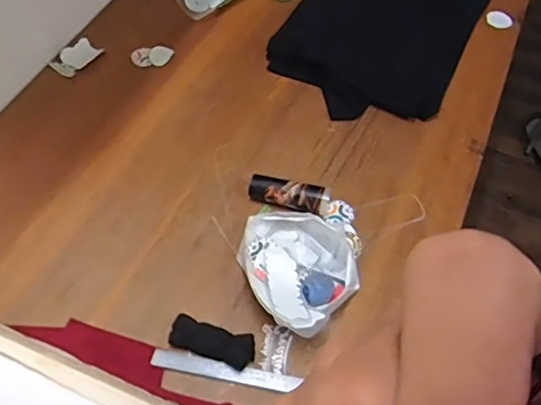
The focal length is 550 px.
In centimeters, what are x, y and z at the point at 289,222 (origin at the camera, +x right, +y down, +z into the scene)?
(3.2, 3.5, 93.5)

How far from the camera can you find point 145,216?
988 millimetres

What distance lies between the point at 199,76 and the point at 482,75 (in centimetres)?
61.5

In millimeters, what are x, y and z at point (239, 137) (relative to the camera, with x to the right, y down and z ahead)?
(-61, -130, 1099)

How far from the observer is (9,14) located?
1.087 meters

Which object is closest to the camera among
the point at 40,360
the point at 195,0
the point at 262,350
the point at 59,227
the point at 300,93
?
the point at 40,360

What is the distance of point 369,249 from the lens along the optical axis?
936mm

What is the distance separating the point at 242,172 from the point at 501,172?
1.278 meters

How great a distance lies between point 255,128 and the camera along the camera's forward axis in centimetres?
111.0

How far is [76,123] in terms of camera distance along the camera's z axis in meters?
1.134

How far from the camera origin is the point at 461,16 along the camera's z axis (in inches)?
53.55

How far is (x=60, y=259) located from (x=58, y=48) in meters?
0.498

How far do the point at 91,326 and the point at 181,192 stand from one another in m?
0.280

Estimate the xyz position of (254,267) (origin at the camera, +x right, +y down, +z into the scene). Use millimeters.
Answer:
(-26, 108, 905)

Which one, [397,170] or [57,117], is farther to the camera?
[57,117]

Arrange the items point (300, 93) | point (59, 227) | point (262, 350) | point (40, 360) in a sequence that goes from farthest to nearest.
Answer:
1. point (300, 93)
2. point (59, 227)
3. point (262, 350)
4. point (40, 360)

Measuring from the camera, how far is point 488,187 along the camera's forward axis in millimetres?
1961

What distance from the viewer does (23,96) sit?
1.156m

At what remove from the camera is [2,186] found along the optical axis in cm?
104.0

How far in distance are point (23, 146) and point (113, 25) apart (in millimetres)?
348

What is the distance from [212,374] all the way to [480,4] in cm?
109.5

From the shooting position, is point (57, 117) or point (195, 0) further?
point (195, 0)

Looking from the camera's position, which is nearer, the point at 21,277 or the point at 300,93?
the point at 21,277
